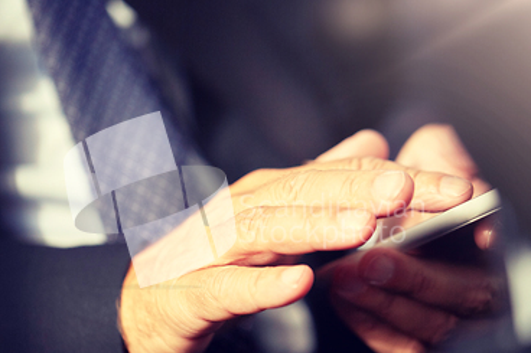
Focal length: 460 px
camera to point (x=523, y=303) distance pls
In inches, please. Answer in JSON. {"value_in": 12.1}
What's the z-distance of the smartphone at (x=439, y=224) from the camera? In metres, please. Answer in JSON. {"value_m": 0.256}
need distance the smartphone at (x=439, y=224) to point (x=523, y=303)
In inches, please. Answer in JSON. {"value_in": 4.3}
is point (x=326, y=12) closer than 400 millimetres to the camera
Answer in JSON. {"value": true}
